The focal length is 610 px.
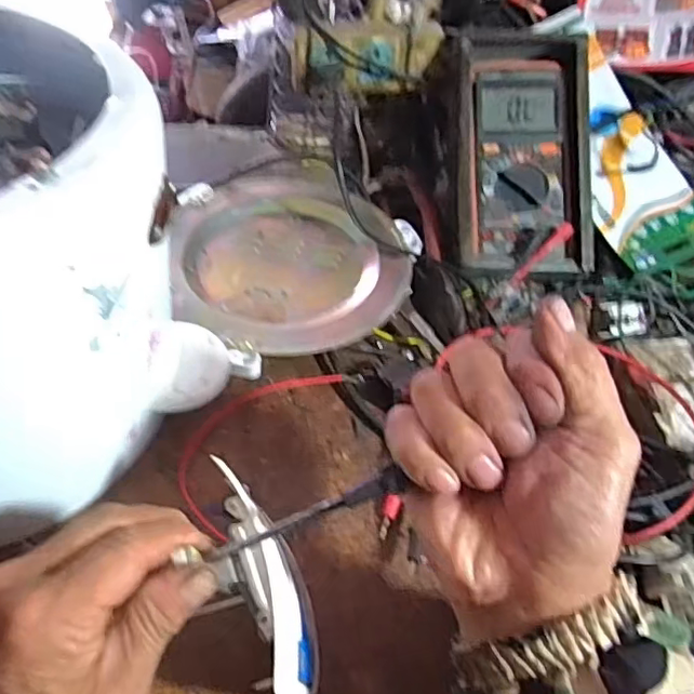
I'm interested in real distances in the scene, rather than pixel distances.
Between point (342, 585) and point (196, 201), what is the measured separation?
0.36m

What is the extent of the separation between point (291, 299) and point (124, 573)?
27.8 centimetres

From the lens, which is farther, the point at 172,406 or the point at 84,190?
the point at 172,406

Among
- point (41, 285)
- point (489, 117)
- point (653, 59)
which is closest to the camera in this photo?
point (41, 285)

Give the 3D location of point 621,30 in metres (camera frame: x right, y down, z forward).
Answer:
(0.269, -0.315, 0.630)

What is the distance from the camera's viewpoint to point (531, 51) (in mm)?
570

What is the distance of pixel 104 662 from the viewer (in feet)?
0.76

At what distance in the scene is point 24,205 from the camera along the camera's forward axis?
0.22 metres

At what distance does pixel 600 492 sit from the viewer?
0.24 m

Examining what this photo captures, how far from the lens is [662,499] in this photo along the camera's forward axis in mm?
402

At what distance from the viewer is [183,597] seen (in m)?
0.25

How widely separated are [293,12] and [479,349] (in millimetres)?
421

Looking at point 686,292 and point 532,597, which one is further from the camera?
point 686,292

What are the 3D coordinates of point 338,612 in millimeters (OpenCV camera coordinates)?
(-6, 148, 349)

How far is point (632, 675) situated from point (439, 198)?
424mm

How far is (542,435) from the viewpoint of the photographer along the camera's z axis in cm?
25.3

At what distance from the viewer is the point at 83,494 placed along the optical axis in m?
0.34

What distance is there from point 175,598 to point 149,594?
11mm

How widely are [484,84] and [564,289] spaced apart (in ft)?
0.62

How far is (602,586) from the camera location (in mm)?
245

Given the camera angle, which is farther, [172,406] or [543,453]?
[172,406]

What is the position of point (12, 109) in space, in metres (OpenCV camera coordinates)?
(-0.183, -0.130, 0.313)

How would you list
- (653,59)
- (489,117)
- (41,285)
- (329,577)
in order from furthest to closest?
(653,59)
(489,117)
(329,577)
(41,285)
